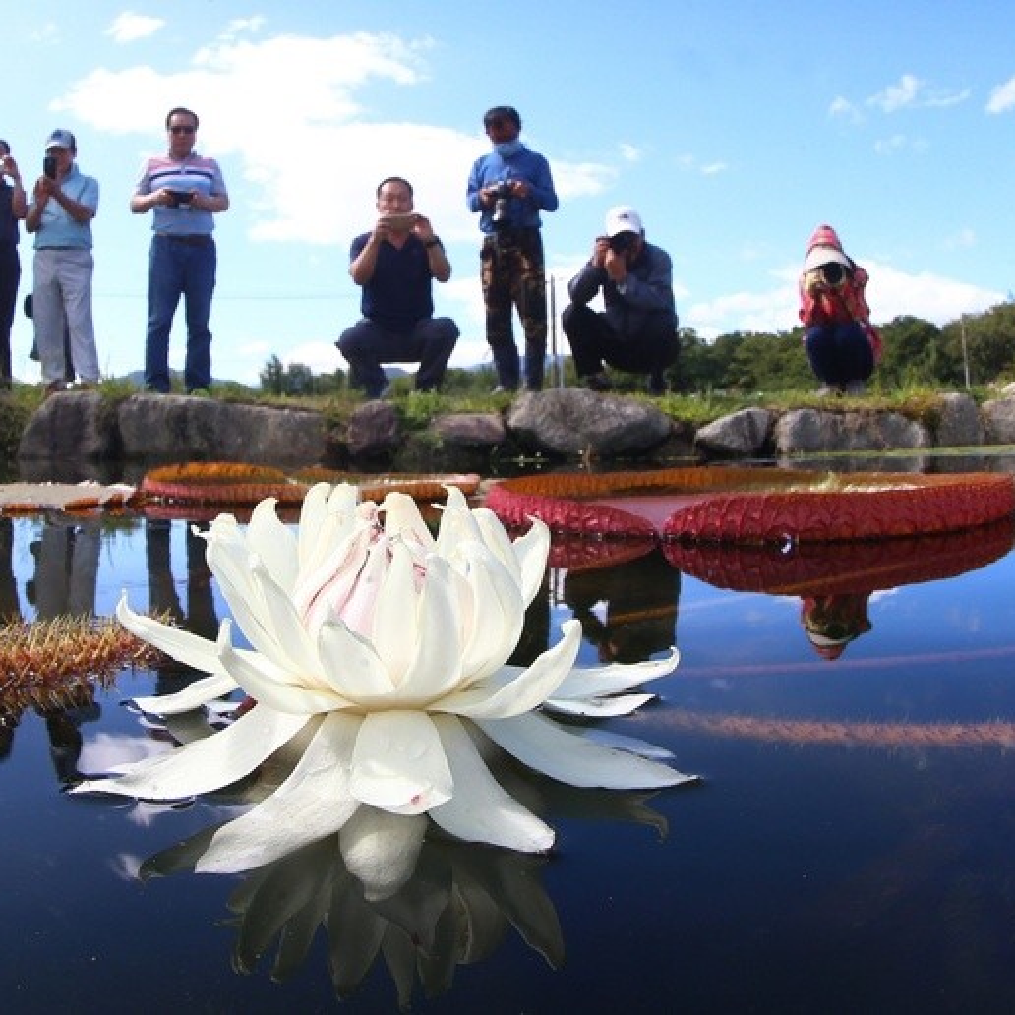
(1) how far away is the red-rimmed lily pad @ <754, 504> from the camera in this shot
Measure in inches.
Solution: Somewhere near 175.6in.
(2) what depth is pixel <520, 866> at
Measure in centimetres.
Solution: Approximately 283.4cm.
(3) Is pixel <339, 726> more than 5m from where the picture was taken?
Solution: no
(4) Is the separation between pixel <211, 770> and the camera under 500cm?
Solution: yes
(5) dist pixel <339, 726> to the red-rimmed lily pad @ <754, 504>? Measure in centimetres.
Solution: Roughly 190.0cm.
